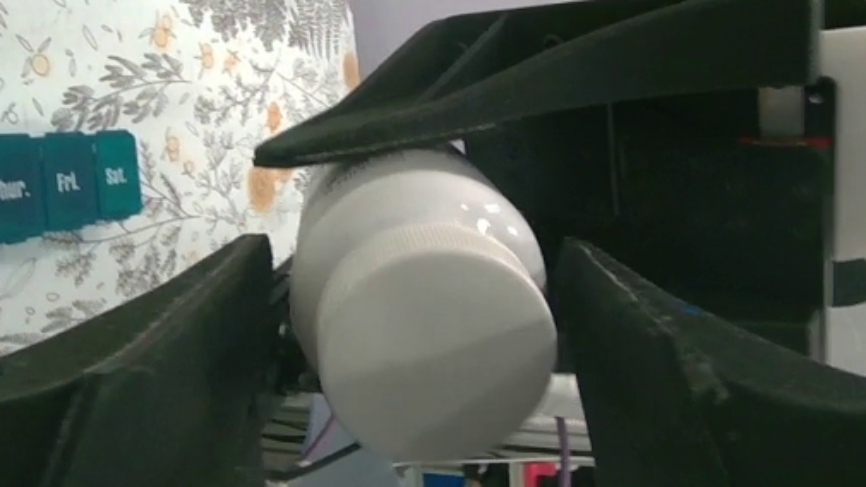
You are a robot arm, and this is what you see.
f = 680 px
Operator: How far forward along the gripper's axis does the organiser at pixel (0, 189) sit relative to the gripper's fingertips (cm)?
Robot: 6.7 centimetres
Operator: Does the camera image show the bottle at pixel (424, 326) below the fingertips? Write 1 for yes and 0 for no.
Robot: 1
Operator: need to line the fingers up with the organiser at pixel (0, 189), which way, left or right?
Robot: Left
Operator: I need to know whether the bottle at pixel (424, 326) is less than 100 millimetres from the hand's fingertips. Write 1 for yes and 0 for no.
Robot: 1
